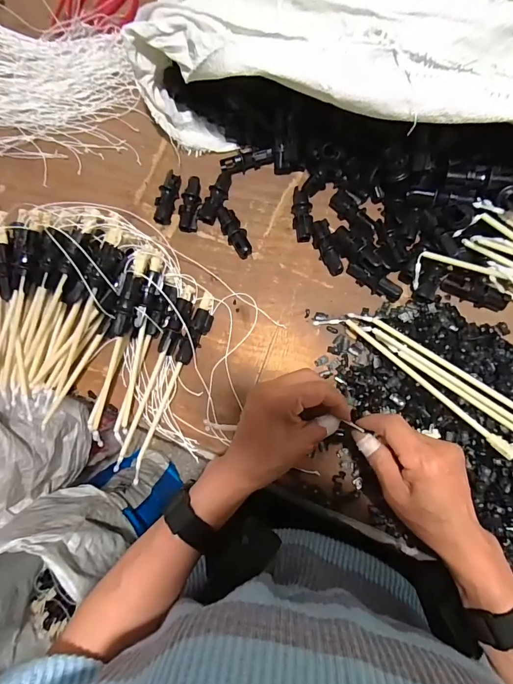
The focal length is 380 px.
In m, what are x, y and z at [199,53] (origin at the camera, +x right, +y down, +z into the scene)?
(-0.056, -0.282, 0.372)

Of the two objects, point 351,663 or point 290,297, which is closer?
point 351,663

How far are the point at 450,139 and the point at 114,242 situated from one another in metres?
0.374

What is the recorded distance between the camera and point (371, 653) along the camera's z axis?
214 mm

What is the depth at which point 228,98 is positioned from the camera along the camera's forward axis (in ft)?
1.523

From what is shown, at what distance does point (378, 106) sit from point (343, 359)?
24.9 centimetres

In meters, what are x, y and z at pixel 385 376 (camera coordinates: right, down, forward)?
(0.139, 0.037, 0.411)

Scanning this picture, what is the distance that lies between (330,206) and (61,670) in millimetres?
495

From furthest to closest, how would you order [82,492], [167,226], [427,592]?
[82,492]
[167,226]
[427,592]

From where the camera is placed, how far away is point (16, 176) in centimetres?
51.7

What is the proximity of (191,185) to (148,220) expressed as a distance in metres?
0.071

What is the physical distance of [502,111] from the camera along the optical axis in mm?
324

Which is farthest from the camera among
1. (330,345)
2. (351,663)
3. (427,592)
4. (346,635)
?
(330,345)

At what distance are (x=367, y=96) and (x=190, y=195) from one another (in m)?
0.228

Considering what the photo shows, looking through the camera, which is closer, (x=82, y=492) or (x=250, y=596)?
(x=250, y=596)

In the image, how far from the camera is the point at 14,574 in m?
0.791

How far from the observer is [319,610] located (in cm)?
24.9

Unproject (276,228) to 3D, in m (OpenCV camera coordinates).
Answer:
(0.025, -0.141, 0.474)

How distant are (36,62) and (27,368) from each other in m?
0.434

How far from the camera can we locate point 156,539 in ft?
0.974

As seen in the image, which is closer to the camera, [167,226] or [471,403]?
[471,403]

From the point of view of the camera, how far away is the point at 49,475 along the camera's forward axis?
2.450 feet

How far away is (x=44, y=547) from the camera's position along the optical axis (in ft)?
1.735
